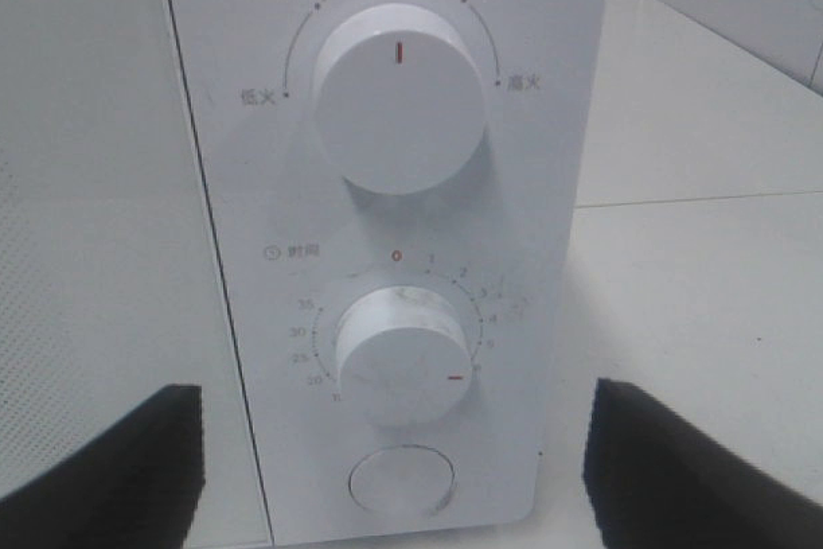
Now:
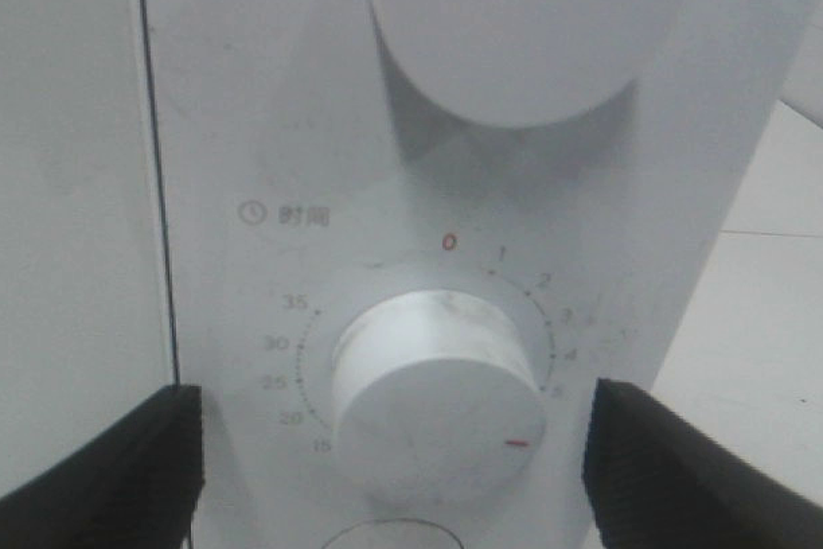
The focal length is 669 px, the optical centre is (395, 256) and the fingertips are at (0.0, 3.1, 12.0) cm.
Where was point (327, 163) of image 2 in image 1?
[312, 218]
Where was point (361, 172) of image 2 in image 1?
[333, 221]
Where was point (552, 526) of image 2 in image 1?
[509, 441]
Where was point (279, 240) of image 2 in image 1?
[290, 267]
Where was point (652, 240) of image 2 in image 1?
[527, 239]
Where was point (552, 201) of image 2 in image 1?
[455, 223]
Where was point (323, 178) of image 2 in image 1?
[311, 227]
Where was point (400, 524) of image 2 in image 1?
[401, 449]
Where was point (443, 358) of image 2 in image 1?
[394, 328]
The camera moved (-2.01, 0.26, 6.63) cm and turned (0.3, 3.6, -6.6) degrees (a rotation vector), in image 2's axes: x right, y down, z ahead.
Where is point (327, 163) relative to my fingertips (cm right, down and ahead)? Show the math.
Match in image 1: (312, 218)
Lens distortion: small
Without the rotation = (312, 218) rotated by (-0.3, -3.6, 6.6) degrees = (274, 209)
Disparity in x = 274 - 327 = -53 px
Pixels from centre = 274 - 395 = -121 px
Depth = (focal length × move right - pixels from centre × move ahead) / disparity = (669 × (-2.01) - (-121) × 6.63) / (-53) = (-1344.69 - (-802.23)) / (-53) = -542.46 / (-53) = 10.2 cm
Right of the camera = (x - centre x) × depth / focal length = (327 - 395) × 10.2 / 669 = -1.0 cm
Down from the camera = (y - centre y) × depth / focal length = (163 - 256) × 10.2 / 669 = -1.4 cm
From the fingertips = (right, down, depth) - fingertips = (-1.0, -1.4, 10.2) - (0.0, 3.1, 12.0) = (-1.0, -4.5, -1.8) cm
Would closing now pinch that exact spot? no
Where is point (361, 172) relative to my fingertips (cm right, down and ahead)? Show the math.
Match in image 1: (333, 221)
Lens distortion: small
Without the rotation = (333, 221) rotated by (-0.3, -3.6, 6.6) degrees = (295, 215)
Disparity in x = 295 - 361 = -66 px
Pixels from centre = 295 - 395 = -100 px
Depth = (focal length × move right - pixels from centre × move ahead) / disparity = (669 × (-2.01) - (-100) × 6.63) / (-66) = (-1344.69 - (-663)) / (-66) = -681.69 / (-66) = 10.3 cm
Right of the camera = (x - centre x) × depth / focal length = (361 - 395) × 10.3 / 669 = -0.5 cm
Down from the camera = (y - centre y) × depth / focal length = (172 - 256) × 10.3 / 669 = -1.3 cm
From the fingertips = (right, down, depth) - fingertips = (-0.5, -1.3, 10.3) - (0.0, 3.1, 12.0) = (-0.5, -4.4, -1.7) cm
Would closing now pinch that exact spot? no
